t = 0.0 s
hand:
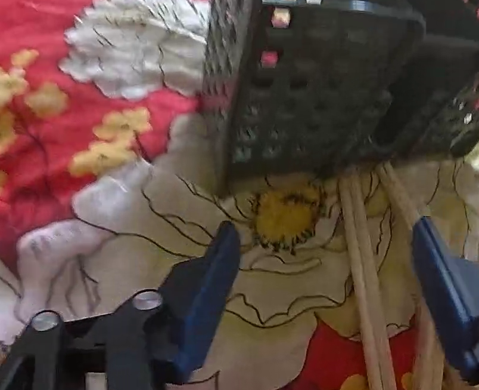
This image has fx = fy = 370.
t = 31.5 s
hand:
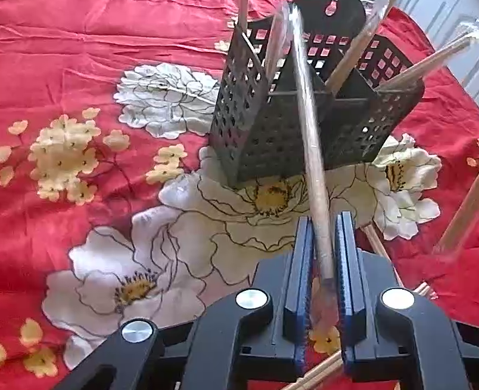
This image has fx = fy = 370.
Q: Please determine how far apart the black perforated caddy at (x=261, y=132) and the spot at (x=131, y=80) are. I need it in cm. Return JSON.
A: {"value_cm": 16.9}
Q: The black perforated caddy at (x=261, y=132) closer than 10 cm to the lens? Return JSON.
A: {"value": false}
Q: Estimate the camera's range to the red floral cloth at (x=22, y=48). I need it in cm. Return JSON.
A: {"value_cm": 33.9}
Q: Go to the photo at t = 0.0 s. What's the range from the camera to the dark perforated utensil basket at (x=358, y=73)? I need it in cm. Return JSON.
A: {"value_cm": 12.5}
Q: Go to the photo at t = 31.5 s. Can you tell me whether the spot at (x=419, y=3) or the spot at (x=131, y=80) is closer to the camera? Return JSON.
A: {"value": "spot at (x=131, y=80)"}
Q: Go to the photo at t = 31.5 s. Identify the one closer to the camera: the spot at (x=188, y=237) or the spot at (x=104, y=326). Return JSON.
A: {"value": "spot at (x=104, y=326)"}
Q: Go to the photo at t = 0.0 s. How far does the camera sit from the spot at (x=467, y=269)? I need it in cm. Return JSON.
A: {"value_cm": 8.0}
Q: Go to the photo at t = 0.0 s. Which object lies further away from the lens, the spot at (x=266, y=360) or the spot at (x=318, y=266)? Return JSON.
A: {"value": "spot at (x=318, y=266)"}
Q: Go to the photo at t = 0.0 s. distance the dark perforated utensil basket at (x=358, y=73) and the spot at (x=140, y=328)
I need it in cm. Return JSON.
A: {"value_cm": 11.1}
